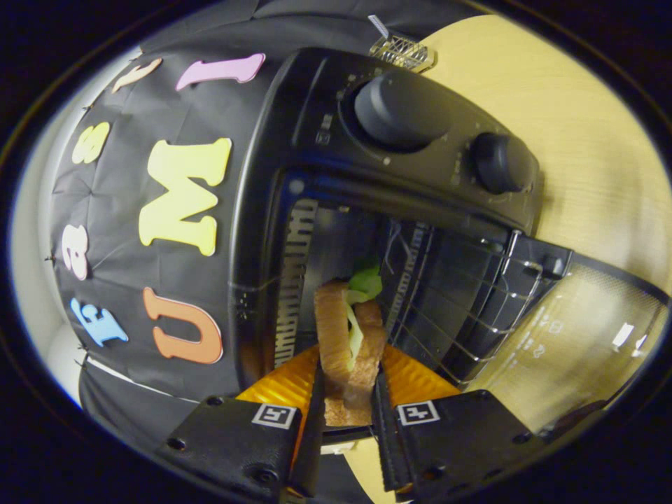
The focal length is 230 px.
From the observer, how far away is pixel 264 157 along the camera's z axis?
0.229ft

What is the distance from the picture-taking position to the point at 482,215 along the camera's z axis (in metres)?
0.099

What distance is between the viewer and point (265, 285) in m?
0.087

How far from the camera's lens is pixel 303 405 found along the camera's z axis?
72mm

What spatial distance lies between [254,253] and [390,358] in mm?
97

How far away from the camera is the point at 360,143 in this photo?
0.074 meters

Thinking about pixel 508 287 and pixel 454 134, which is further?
pixel 508 287

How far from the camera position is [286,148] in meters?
0.070

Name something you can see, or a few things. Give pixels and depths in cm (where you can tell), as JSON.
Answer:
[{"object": "sandwich", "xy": [348, 343]}, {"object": "wooden table", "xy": [593, 140]}, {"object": "wire rack", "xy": [453, 308]}, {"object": "toaster oven", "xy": [285, 112], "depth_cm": 6.5}]

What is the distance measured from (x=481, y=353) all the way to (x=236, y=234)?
0.587ft

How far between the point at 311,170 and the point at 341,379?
0.109m

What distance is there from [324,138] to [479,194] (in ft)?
0.261

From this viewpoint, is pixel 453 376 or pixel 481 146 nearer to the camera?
pixel 481 146

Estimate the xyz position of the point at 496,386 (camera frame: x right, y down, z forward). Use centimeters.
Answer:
(14.1, 13.7, 12.4)

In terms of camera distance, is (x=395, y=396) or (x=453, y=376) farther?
(x=453, y=376)

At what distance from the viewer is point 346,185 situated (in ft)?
0.266

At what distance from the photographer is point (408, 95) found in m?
0.061

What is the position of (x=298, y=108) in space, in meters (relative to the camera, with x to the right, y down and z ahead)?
(-0.015, -0.061, 0.066)
